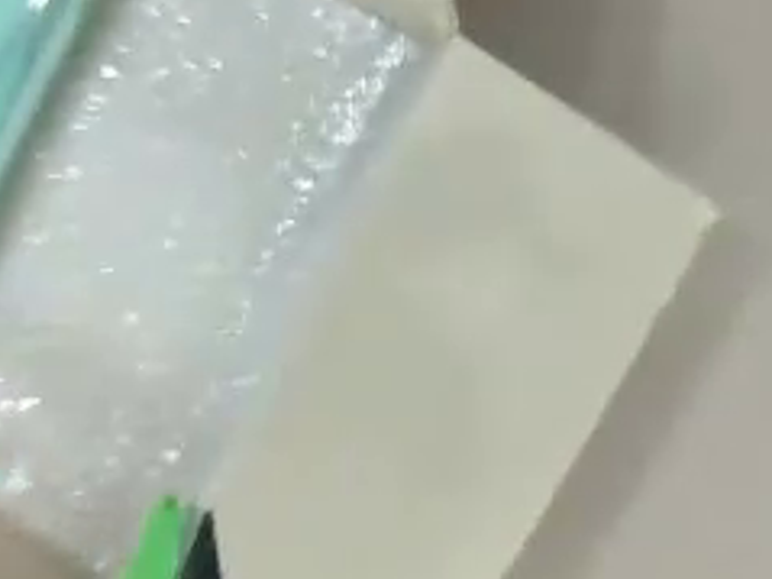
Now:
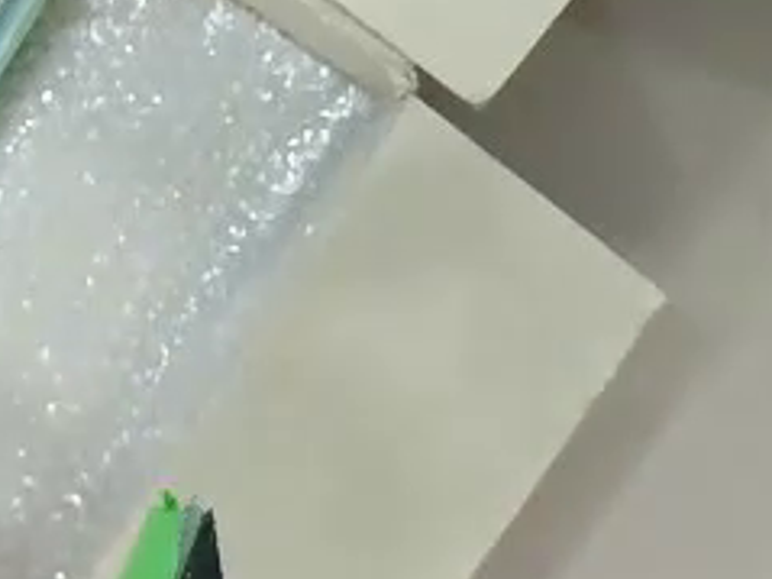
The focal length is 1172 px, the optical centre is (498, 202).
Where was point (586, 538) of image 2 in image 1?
[660, 450]
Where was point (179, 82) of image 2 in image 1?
[234, 47]
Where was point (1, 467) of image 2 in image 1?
[96, 430]
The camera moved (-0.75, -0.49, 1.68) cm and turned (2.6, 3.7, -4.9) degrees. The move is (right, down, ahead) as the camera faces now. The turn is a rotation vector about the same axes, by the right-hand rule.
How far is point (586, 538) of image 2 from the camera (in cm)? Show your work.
Same point in image 1: (660, 450)
Lens distortion: too large to triangulate
Depth by eye ≈ 41.1 cm
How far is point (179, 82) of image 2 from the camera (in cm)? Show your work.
Same point in image 1: (234, 47)
Lens distortion: too large to triangulate
Depth by eye ≈ 41.2 cm
